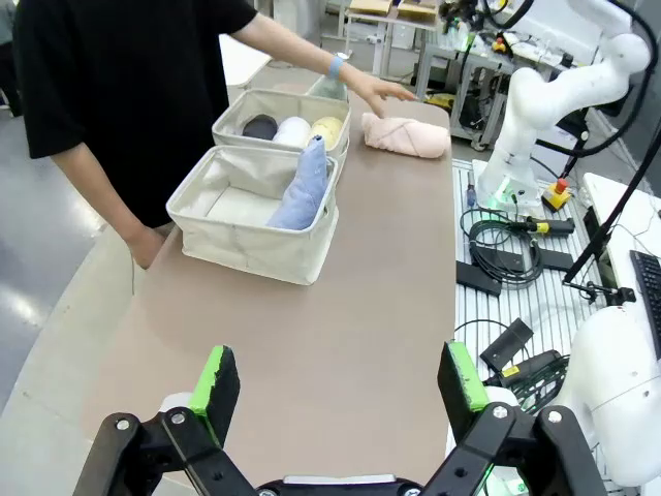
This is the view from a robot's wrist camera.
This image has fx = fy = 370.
closest to lens, the point at [556, 310] or the point at [538, 148] ... the point at [556, 310]
camera-to-point at [553, 140] distance ... 2.09 m
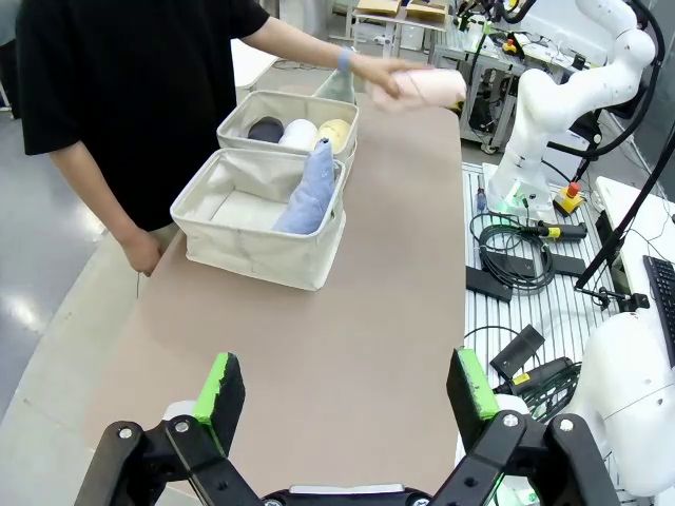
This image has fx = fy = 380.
closest to lens, the point at [651, 214] or the point at [323, 373] ... the point at [323, 373]
camera-to-point at [459, 62] distance ... 2.80 m
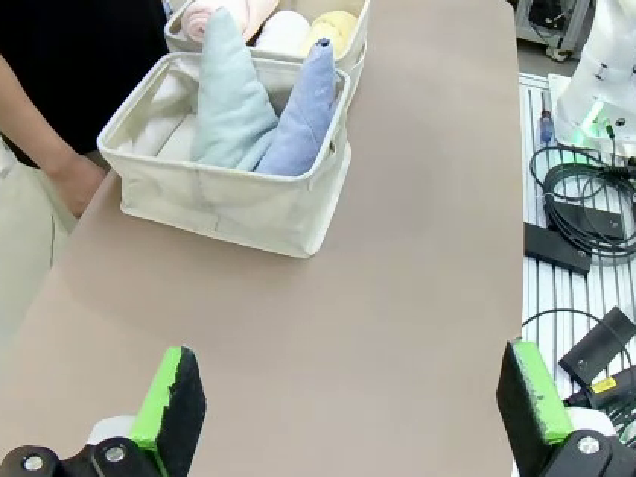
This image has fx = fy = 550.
closest to lens, the point at [350, 362] or the point at [486, 55] ... the point at [350, 362]
camera-to-point at [423, 476] distance ... 0.53 m
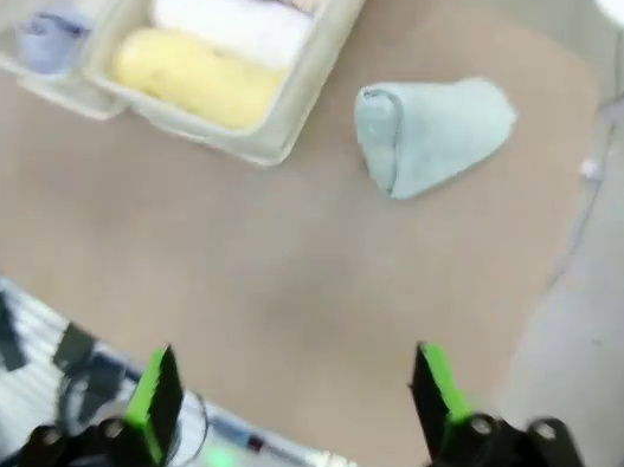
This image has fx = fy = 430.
closest to lens, the point at [81, 309] or the point at [570, 325] ... the point at [81, 309]
camera-to-point at [79, 90] distance ... 0.44 m
